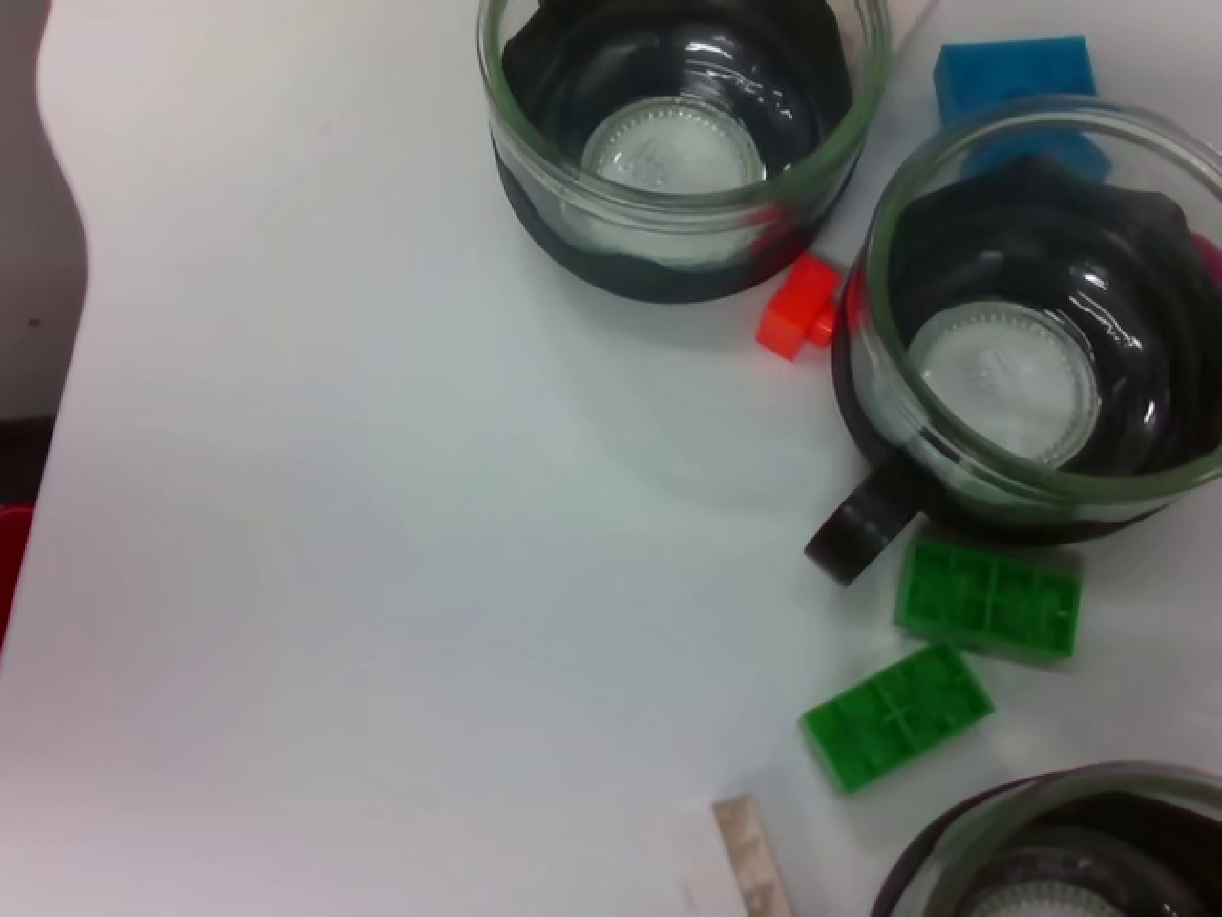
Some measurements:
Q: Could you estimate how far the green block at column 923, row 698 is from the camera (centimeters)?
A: 21.8 cm
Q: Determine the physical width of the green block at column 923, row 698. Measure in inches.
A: 0.6 in
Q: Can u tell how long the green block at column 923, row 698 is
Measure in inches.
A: 1.3 in
